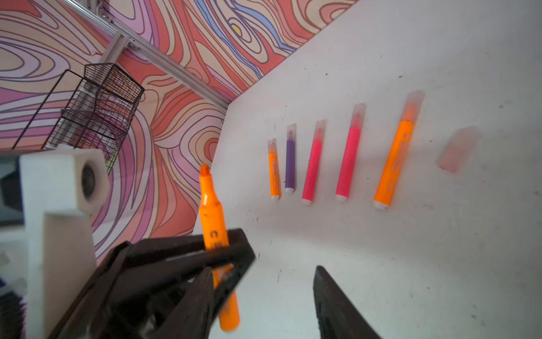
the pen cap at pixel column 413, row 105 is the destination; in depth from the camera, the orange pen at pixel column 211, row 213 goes farther
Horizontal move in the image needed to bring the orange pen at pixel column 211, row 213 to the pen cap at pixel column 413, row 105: right.
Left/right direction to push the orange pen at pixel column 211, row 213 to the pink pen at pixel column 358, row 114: right.
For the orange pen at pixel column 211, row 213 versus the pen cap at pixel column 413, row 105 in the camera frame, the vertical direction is down.
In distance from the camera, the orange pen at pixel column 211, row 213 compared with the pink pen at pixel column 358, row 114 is closer.
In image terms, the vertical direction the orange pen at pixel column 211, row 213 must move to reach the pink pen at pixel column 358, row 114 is up.
